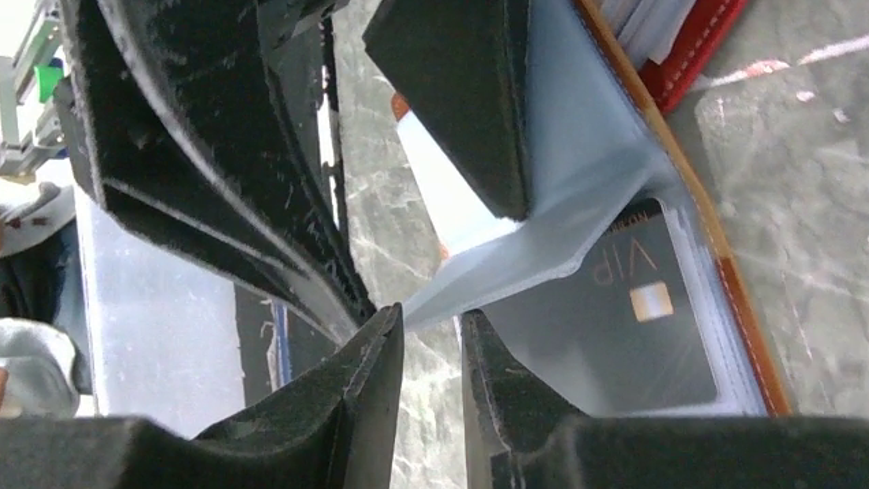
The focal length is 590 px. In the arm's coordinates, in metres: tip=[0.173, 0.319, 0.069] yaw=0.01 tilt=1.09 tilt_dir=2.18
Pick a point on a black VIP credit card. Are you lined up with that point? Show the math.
Black VIP credit card: at (604, 317)
Where the gripper would land, going straight down: (567, 298)
Offset right in the picture ≈ 0.013 m
Offset up in the picture ≈ -0.005 m
Picture right, in the arm's axes = (cos(yaw), sin(yaw)) = (cos(0.01), sin(0.01)) = (1.000, 0.010)
Picture up, in the arm's axes = (-sin(yaw), cos(yaw)) = (-0.010, 1.000)
Move = offset right × picture right + offset up × picture up = 0.013 × (1.000, 0.010) + (-0.005) × (-0.010, 1.000) = (0.013, -0.005) m
New position = tip + move = (0.173, 0.319) + (0.013, -0.005) = (0.186, 0.314) m
Length of the move = √(0.013² + (-0.005)²) = 0.014 m
Lined up (within 0.02 m)? 0.014 < 0.02, so yes
